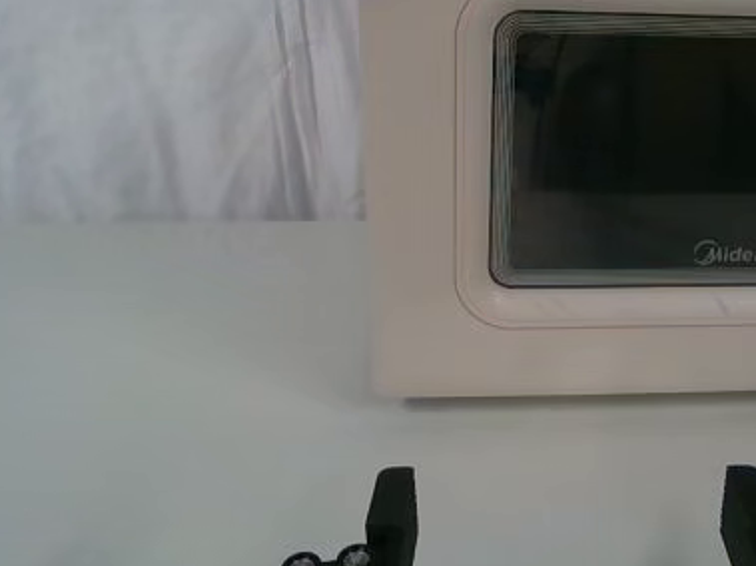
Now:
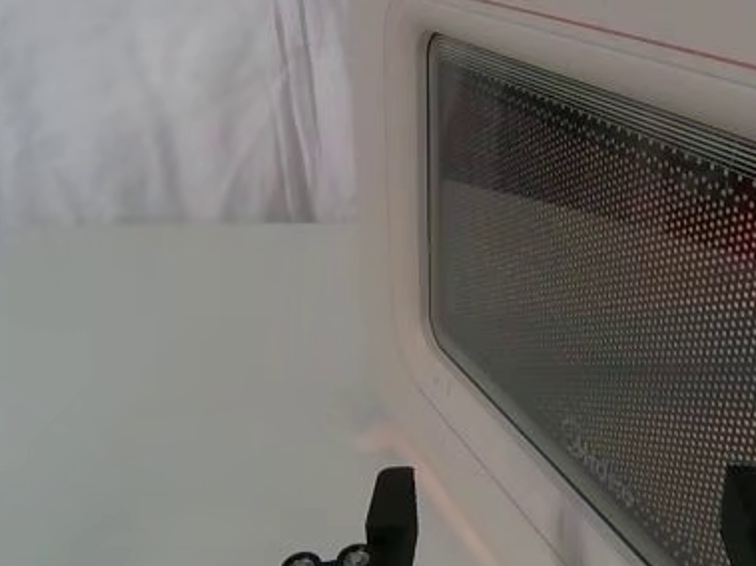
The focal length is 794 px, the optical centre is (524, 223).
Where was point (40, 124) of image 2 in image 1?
[40, 121]
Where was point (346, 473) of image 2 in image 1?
[348, 469]
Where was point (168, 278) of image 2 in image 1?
[169, 274]
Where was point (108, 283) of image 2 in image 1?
[109, 280]
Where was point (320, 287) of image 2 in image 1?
[321, 284]
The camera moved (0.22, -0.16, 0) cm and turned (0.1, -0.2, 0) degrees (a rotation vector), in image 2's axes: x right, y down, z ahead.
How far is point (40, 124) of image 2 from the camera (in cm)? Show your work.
Same point in image 1: (40, 121)
Lens distortion: small
With the camera's turn undone = (40, 121) rotated by (-0.1, 0.2, 0) degrees = (44, 123)
Disparity in x = 44 - 40 = 4 px, too small to triangulate
Estimated depth ≈ 64.1 cm
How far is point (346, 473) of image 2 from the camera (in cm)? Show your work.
Same point in image 1: (348, 469)
Lens distortion: small
With the camera's turn undone = (348, 469) rotated by (-0.1, 0.2, 0) degrees = (351, 470)
Disparity in x = 351 - 346 = 5 px, too small to triangulate
Estimated depth ≈ 36.4 cm
